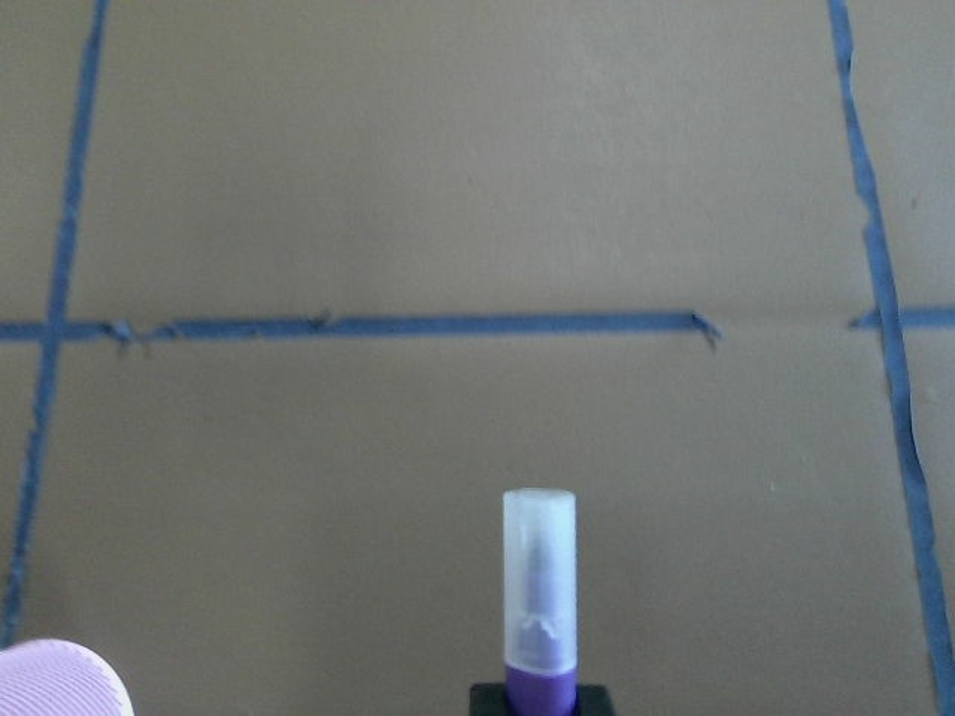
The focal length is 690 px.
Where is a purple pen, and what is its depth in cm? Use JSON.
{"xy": [539, 595], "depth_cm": 13.5}
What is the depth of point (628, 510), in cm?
30.5
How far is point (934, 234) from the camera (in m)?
0.334
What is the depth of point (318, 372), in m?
0.326
